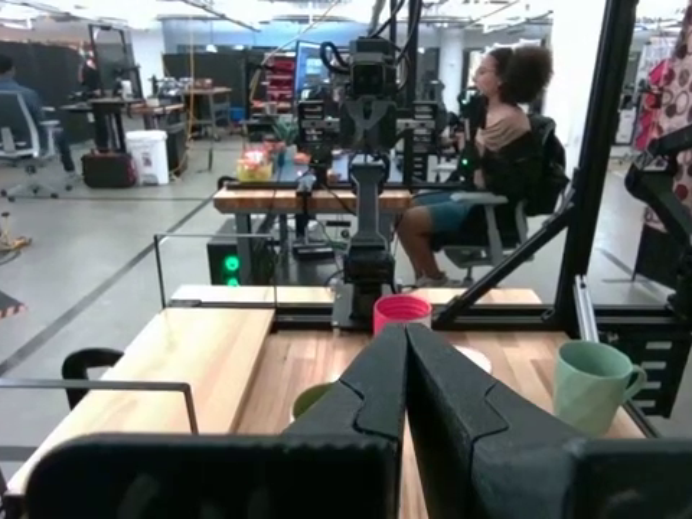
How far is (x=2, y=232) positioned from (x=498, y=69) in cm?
375.3

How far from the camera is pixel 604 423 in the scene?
57.3 centimetres

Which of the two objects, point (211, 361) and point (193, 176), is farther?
point (193, 176)

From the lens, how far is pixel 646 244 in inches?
114.45

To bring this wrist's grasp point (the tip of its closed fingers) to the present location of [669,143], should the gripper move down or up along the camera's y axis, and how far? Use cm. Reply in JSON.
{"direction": "up", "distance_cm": 24.0}

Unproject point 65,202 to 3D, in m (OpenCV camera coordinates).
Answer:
(-2.814, -0.571, 4.797)

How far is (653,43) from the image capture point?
343.5 cm

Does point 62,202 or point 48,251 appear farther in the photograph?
point 62,202

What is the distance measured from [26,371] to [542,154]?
252.0 cm

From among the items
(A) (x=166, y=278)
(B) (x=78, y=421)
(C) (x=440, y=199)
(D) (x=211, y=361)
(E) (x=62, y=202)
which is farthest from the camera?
(E) (x=62, y=202)

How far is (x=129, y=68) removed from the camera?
15.658 feet

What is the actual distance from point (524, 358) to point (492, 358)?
53mm

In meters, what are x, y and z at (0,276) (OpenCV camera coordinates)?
(-2.236, 0.109, 3.101)

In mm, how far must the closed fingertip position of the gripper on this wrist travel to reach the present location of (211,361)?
619

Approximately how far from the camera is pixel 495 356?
2.478 feet

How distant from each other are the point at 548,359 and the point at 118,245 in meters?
3.543

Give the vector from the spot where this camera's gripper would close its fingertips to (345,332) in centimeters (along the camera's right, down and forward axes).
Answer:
(-1.5, 11.1, 73.0)

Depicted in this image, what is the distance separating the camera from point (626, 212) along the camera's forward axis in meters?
3.673

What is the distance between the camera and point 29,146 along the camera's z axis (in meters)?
4.387

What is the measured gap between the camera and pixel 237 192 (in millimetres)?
1853

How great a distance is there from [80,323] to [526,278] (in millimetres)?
2513

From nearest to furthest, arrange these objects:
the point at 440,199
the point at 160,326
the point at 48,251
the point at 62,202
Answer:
the point at 160,326, the point at 440,199, the point at 48,251, the point at 62,202

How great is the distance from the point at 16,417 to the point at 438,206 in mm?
1956

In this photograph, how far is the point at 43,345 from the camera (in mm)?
2340

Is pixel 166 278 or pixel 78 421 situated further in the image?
pixel 166 278

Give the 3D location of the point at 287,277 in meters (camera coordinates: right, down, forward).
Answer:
(-0.304, 0.096, 2.482)

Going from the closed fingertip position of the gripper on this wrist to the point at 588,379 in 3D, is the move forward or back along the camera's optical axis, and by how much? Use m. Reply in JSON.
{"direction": "forward", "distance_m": 0.437}
